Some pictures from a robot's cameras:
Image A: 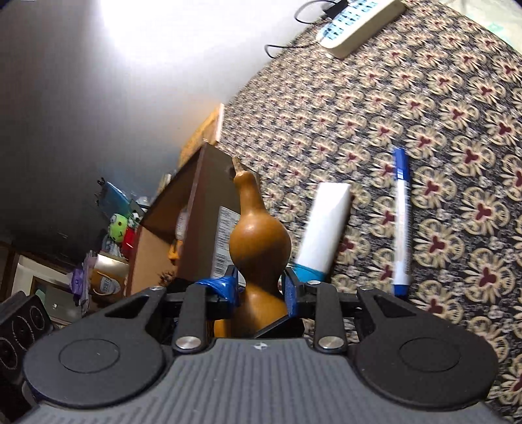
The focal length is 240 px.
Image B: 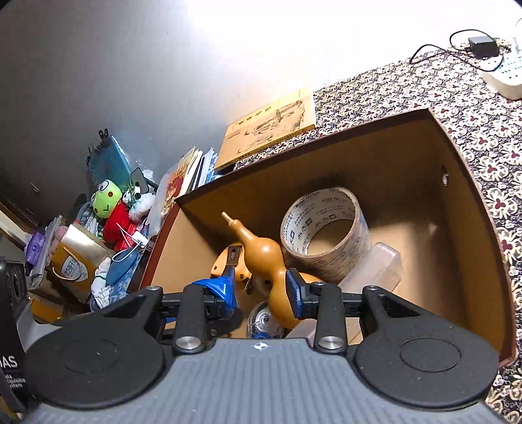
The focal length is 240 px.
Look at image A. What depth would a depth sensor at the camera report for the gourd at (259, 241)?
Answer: 123 millimeters.
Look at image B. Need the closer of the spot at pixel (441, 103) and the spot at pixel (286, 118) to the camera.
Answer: The spot at pixel (441, 103).
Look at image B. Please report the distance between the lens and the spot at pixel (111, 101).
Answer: 595 millimeters.
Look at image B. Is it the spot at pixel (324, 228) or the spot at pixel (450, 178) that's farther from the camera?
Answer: The spot at pixel (324, 228).
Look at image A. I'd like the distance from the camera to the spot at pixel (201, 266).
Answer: 253 millimeters.
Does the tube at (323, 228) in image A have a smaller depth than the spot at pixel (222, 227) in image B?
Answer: Yes.
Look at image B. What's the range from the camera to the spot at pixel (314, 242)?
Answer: 281 millimeters.
